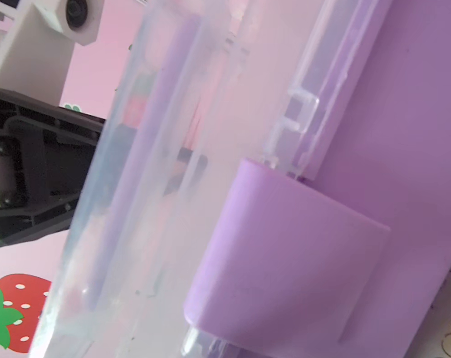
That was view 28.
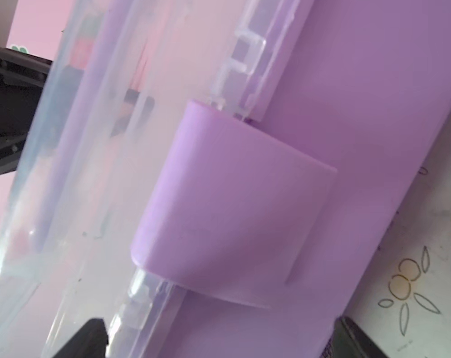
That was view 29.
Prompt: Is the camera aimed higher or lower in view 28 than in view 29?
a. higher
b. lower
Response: a

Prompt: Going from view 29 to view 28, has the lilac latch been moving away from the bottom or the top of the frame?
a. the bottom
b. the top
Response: b

